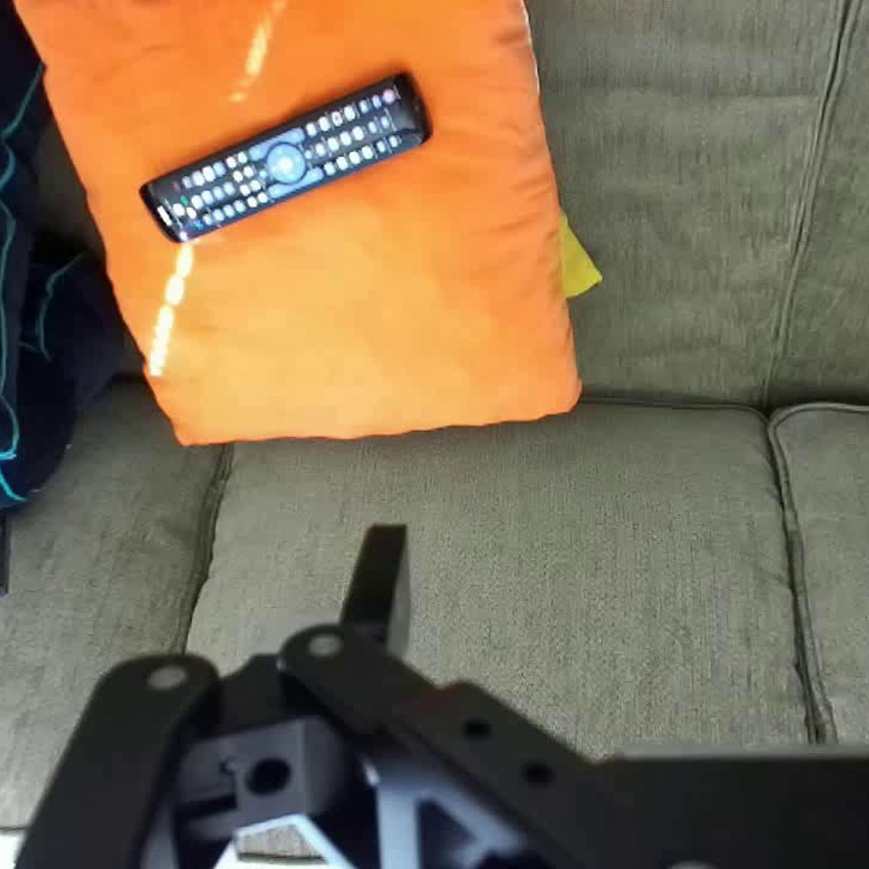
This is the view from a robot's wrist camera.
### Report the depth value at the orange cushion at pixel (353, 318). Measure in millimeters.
696 mm from the camera.

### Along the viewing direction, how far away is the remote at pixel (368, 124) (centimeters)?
Estimated at 61.1 cm.

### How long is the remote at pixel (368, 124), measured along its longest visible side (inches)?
I'd say 8.3 in.

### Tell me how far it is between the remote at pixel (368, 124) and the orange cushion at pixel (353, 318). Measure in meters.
I get 0.150 m.

